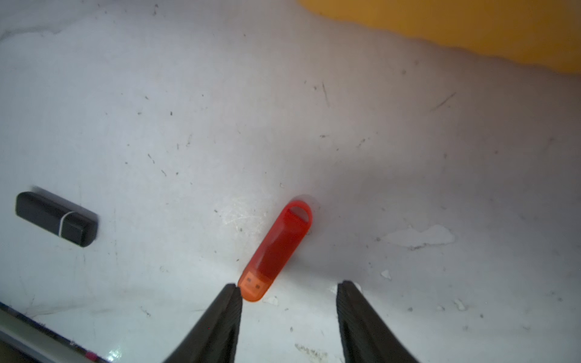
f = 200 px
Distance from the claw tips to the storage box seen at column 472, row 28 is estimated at 13.8 cm.
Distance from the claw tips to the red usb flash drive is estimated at 2.3 cm.
